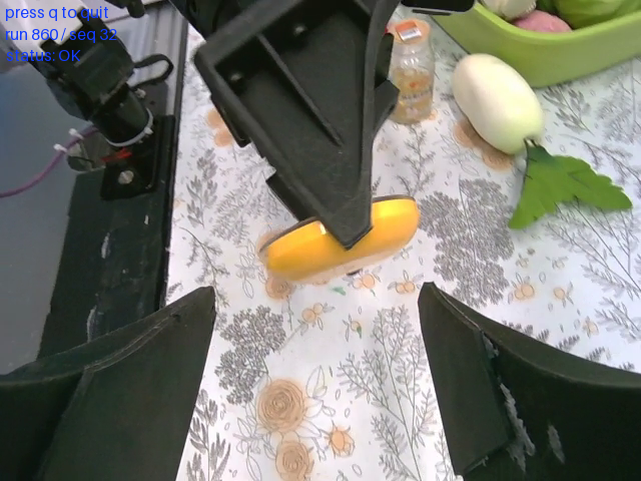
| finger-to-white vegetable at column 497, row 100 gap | 12.3 inches. |
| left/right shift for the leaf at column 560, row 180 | 8.0 inches right. |
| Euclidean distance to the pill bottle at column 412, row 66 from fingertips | 12.0 inches. |
